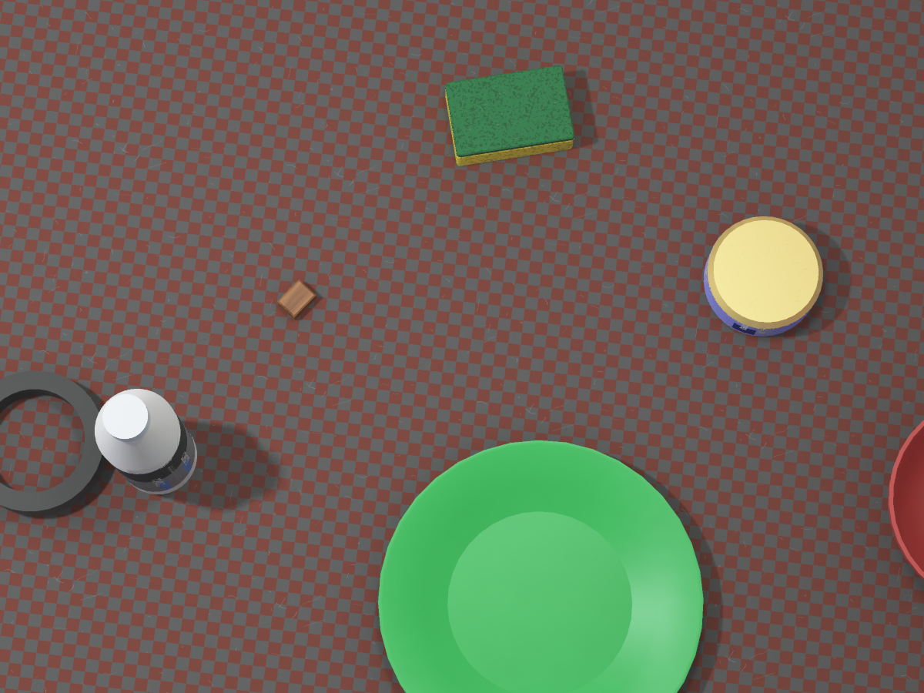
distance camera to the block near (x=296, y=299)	1.68 m
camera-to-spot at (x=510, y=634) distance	1.63 m
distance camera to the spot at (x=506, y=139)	1.68 m
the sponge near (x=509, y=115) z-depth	1.68 m
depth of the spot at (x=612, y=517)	1.65 m
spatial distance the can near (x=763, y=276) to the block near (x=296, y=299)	0.34 m
